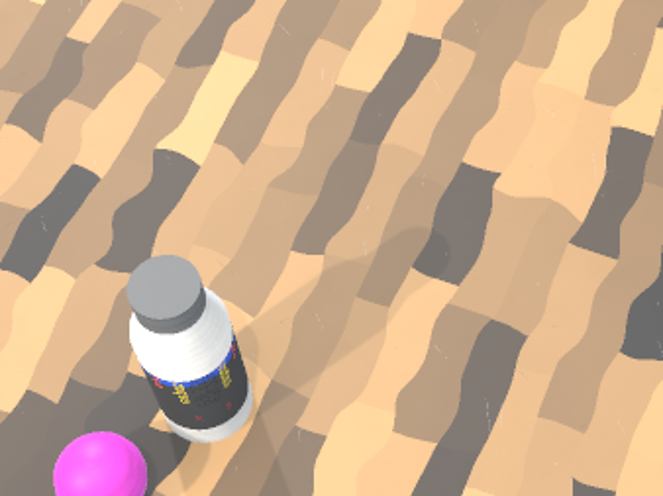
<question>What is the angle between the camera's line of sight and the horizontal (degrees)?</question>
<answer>58°</answer>
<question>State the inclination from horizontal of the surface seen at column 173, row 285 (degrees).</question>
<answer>0°</answer>
